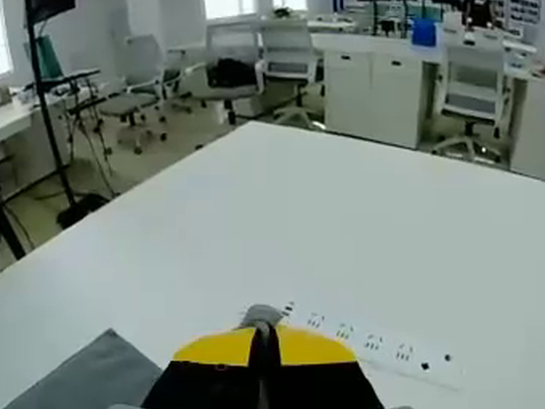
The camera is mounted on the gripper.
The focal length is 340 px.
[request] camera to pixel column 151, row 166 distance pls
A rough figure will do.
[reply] 2.5 m.
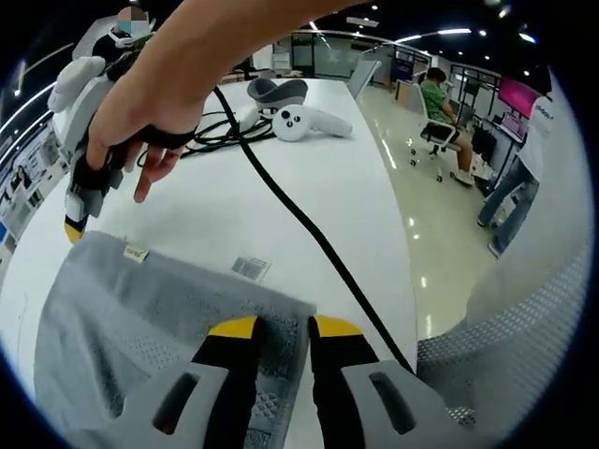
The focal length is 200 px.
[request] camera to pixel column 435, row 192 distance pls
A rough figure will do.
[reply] 1.5 m.
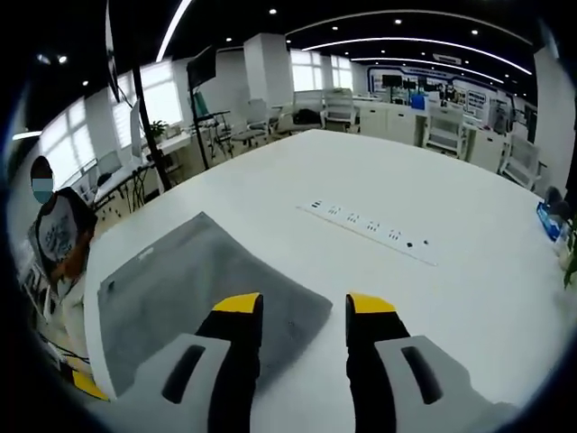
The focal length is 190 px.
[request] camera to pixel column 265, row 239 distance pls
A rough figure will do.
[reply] 0.3 m.
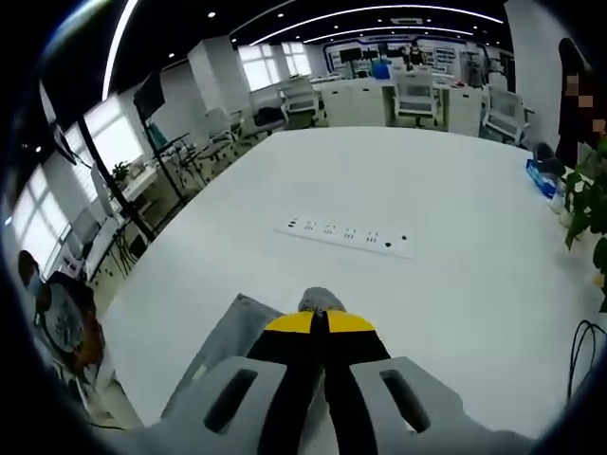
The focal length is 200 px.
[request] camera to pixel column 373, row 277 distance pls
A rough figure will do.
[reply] 0.3 m.
